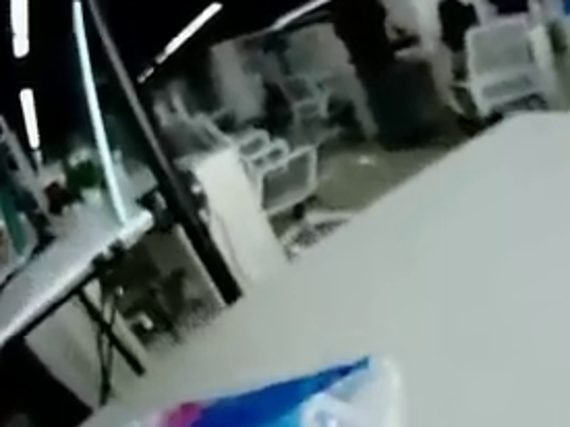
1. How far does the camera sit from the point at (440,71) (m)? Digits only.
3.147
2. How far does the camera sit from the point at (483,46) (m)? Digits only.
2.276
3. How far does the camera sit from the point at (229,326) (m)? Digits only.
0.475
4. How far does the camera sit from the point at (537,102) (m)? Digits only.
2.525
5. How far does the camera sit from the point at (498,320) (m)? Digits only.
0.299
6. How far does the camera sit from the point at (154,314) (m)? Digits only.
2.192
